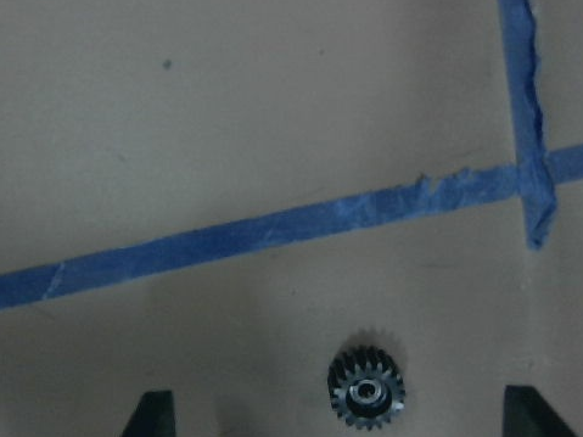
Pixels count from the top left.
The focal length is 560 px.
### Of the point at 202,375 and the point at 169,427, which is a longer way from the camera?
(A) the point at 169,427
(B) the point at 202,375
B

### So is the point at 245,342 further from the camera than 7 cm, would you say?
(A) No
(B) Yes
B

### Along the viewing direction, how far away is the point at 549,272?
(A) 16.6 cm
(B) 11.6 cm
A

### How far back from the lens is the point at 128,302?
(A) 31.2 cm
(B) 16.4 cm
B

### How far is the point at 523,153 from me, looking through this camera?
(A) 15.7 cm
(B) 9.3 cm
A

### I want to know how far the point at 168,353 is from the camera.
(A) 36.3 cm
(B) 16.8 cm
B

